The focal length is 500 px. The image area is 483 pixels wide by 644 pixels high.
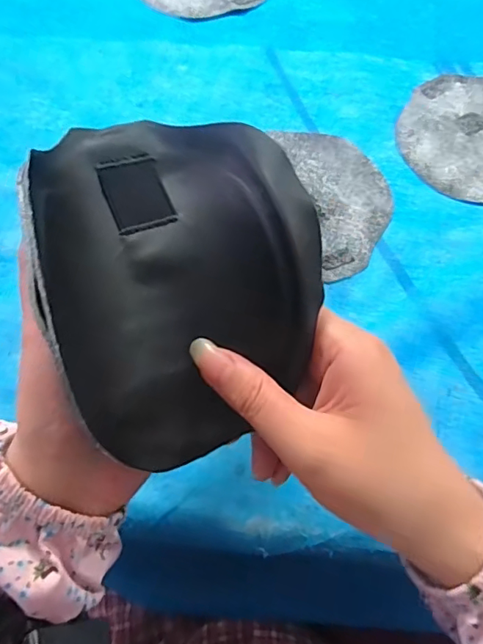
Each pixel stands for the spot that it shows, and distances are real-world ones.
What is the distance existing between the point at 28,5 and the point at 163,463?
21.10 inches

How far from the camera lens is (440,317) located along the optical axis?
0.350m

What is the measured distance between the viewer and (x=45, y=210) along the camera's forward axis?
0.180 meters

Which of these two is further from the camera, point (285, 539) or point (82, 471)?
point (285, 539)

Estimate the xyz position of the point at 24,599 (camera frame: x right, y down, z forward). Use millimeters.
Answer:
(-82, 105, 195)

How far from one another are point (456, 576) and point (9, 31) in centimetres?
59.1

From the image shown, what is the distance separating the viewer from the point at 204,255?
209mm

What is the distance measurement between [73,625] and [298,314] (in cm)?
15.5

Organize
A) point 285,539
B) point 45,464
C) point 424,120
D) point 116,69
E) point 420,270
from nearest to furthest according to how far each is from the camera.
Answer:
point 45,464, point 285,539, point 420,270, point 424,120, point 116,69

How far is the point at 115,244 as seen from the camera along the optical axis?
207 millimetres

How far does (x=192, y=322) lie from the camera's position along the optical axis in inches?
8.40

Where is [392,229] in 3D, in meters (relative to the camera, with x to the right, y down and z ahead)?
(0.117, -0.071, 0.387)

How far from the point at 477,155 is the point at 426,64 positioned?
0.385 ft

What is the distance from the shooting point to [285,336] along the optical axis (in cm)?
20.2

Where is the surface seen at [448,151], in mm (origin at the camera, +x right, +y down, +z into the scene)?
(175, -144, 418)

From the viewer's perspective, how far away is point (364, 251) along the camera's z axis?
1.240 feet

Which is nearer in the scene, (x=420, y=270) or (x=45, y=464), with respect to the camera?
(x=45, y=464)

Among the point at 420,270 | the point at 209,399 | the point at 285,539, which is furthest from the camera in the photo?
the point at 420,270

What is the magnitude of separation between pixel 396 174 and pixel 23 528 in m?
0.358

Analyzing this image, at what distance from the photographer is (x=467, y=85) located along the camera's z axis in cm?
44.9

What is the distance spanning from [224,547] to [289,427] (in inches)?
5.86

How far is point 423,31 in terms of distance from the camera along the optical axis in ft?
1.585

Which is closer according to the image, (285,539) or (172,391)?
(172,391)
